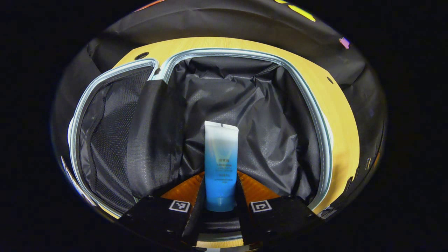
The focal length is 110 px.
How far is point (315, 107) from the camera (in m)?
0.124
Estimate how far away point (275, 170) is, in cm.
15.2
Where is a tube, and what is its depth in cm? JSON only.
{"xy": [215, 186], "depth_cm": 11.1}
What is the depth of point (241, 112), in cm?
18.1
